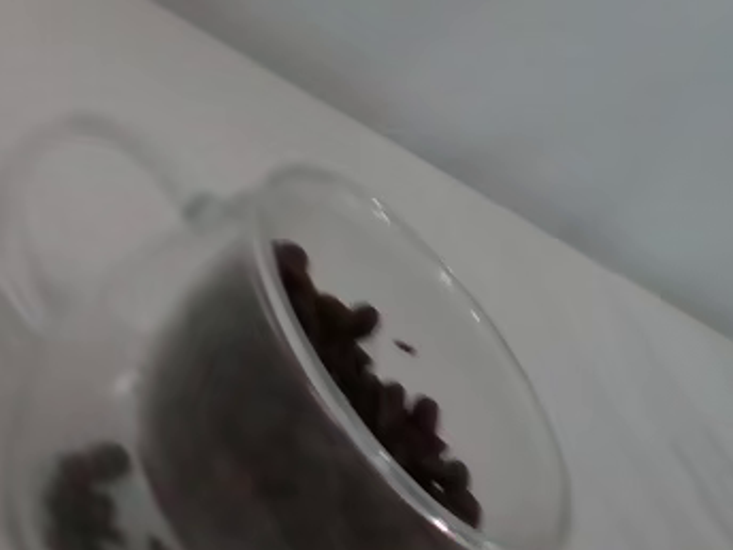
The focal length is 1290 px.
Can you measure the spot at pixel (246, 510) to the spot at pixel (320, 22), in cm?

roughly 32.9 centimeters

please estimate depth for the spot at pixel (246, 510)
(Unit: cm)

roughly 22.2 centimeters

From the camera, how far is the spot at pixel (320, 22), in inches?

roughly 20.4 inches

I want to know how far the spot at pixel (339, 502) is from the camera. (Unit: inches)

roughly 8.4 inches

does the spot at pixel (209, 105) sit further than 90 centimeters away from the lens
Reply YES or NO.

NO

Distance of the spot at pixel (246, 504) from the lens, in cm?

roughly 22.1 centimeters

